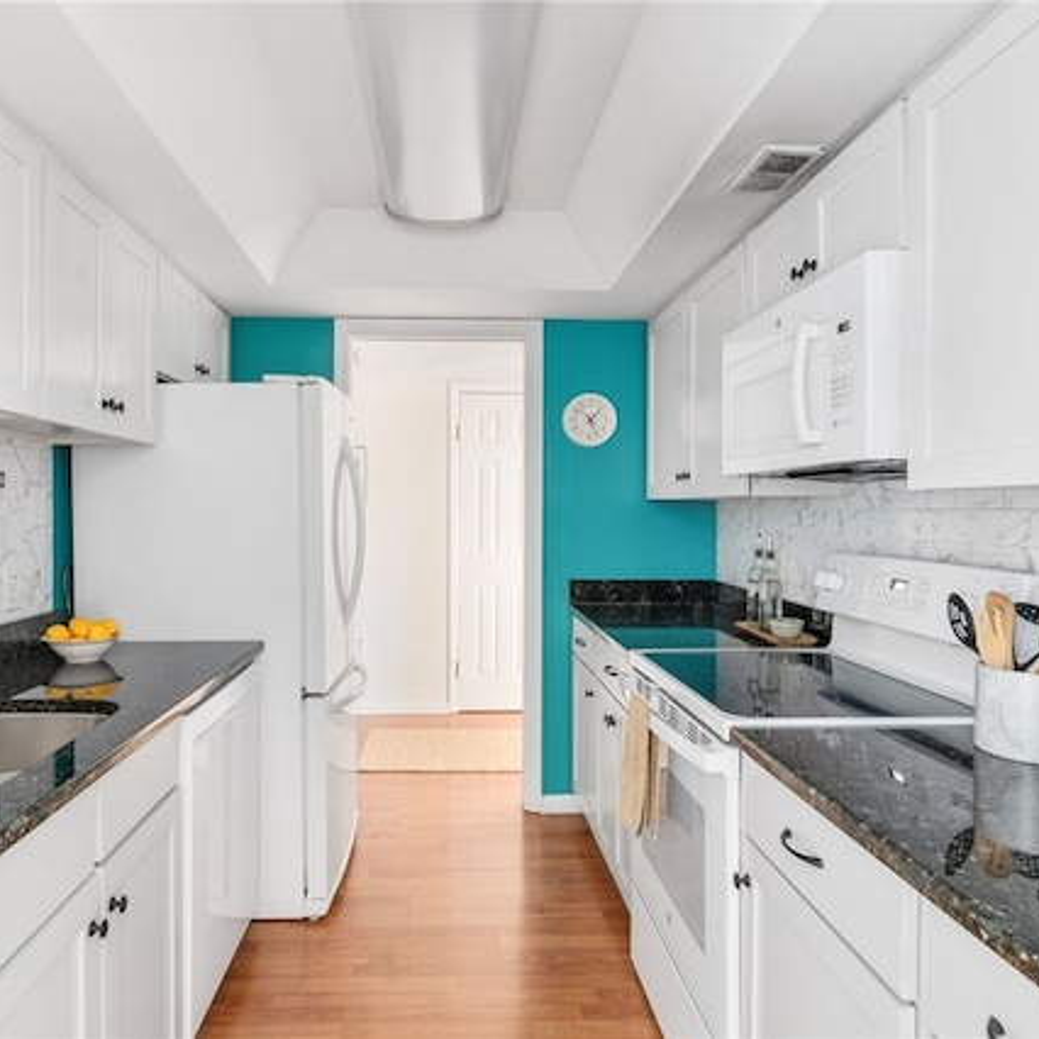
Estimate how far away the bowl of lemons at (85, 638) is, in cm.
233.4
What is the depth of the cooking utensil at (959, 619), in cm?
159.7
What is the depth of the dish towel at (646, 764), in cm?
217.4
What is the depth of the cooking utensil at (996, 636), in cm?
140.6
